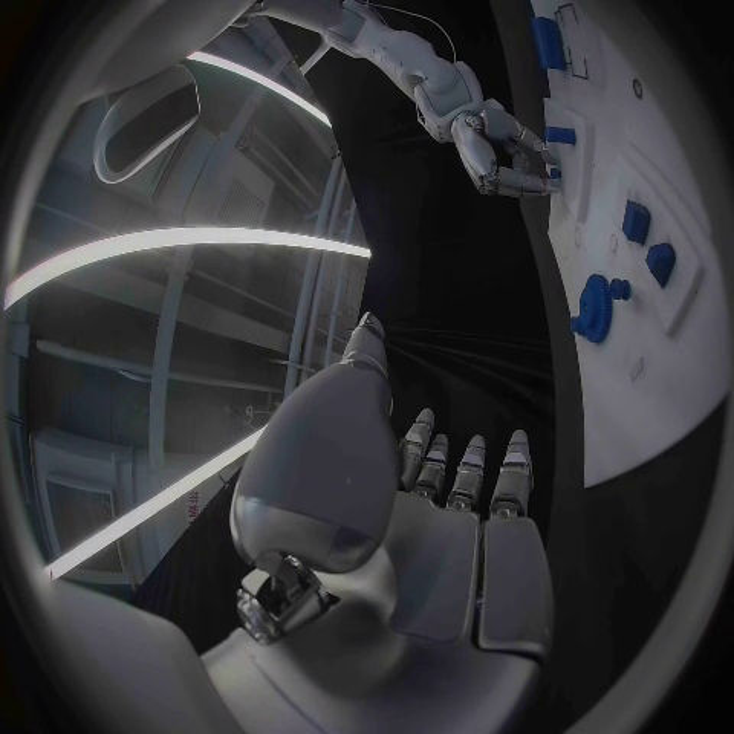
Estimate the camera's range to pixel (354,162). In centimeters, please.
126.7 centimeters
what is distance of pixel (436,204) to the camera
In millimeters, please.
1147 millimeters
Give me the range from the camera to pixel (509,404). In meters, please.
0.810 meters
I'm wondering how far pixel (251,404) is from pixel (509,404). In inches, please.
94.1 inches
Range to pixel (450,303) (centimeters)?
119.7 centimeters
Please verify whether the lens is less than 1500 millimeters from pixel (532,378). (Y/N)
Y
